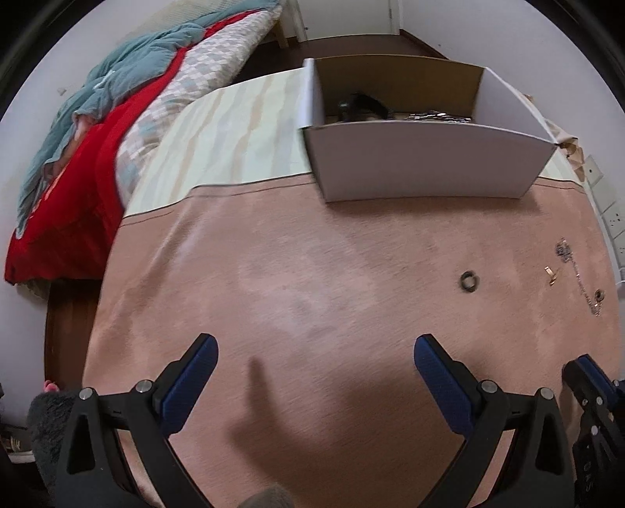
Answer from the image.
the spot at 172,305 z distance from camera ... 0.16 metres
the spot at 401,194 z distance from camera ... 0.16 metres
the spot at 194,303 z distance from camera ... 0.16 metres
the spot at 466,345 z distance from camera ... 0.12 metres
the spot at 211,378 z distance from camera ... 0.14 metres
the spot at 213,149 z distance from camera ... 0.22 metres
